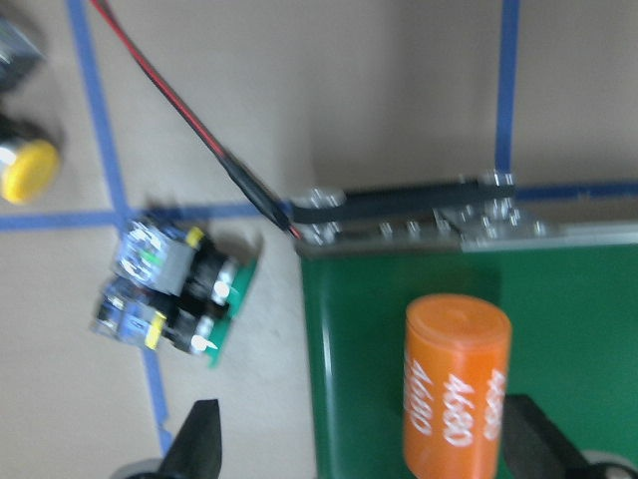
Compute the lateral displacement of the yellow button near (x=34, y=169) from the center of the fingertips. left 0.184 m
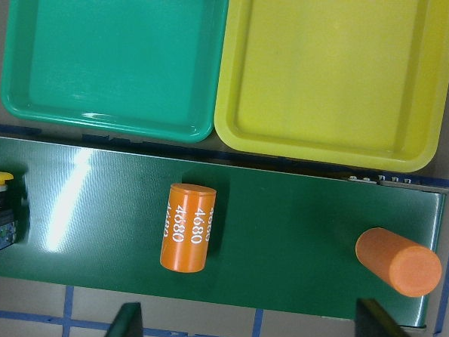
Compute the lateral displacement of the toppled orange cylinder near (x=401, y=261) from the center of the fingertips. right 0.147 m
